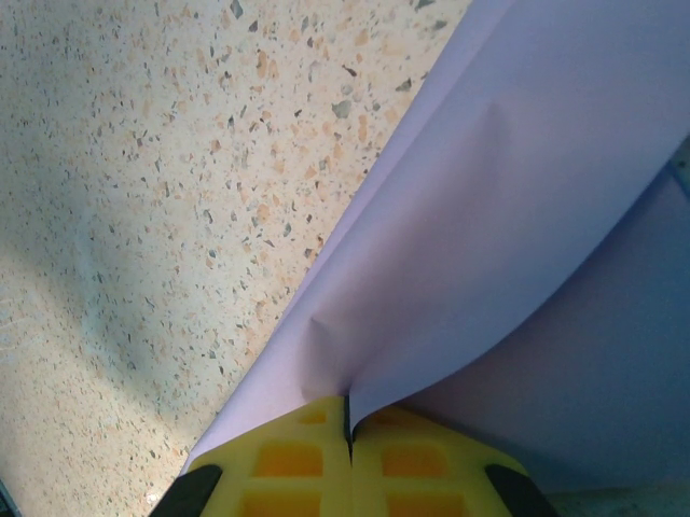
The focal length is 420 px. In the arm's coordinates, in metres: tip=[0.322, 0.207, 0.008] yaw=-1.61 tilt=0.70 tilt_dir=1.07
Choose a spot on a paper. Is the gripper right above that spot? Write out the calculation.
Paper: at (485, 237)
Spot straight below the gripper: (360, 414)
Offset right in the image ≈ 0.027 m
Offset up in the image ≈ 0.042 m
Image right, in the arm's axes = (cos(yaw), sin(yaw)) = (cos(-1.61), sin(-1.61)) = (-0.039, -0.999)
Image up, in the arm's axes = (-sin(yaw), cos(yaw)) = (0.999, -0.039)
Move = offset right · image right + offset up · image up = 0.027 · (-0.039, -0.999) + 0.042 · (0.999, -0.039) = (0.041, -0.029) m
Target = tip + move = (0.322, 0.207) + (0.041, -0.029) = (0.363, 0.178) m
Length of the move = √(0.041² + (-0.029)²) = 0.050 m
Lined up (within 0.02 m)? 0.050 ≥ 0.02, so no
